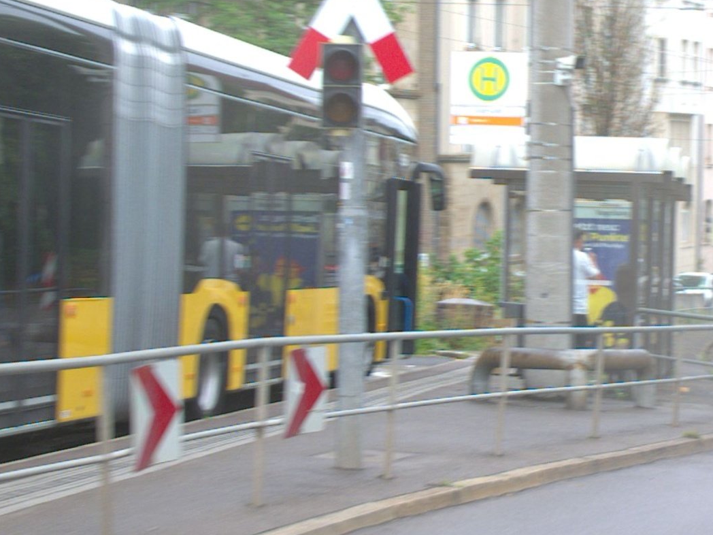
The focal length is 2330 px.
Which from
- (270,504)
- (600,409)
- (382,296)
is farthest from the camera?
(382,296)

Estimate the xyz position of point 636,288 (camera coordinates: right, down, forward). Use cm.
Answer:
(343, 25, 2847)

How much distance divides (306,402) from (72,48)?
10.3ft

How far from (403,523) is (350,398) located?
2.53 feet

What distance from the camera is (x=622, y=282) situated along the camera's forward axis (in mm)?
28498

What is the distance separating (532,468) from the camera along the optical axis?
16.5m

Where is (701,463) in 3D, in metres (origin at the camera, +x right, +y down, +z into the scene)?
(2.78, 1.56, 18.71)

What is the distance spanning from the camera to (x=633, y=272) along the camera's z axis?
93.4 feet

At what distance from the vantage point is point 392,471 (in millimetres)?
15630

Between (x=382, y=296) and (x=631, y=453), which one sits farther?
(x=382, y=296)

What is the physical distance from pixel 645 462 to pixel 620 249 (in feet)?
36.0

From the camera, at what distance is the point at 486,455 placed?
17.1 meters

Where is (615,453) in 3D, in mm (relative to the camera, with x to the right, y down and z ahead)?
(2021, 1443, 18148)

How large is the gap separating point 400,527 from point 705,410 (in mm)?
10930

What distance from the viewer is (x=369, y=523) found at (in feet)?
42.6

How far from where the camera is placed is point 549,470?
1635 cm

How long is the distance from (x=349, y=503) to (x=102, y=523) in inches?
76.0

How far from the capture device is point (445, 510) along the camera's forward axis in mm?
13862

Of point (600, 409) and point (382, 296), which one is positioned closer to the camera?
point (600, 409)

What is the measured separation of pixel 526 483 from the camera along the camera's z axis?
1528cm

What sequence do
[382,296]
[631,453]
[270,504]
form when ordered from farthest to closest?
[382,296]
[631,453]
[270,504]

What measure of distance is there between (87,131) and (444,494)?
11.7 feet
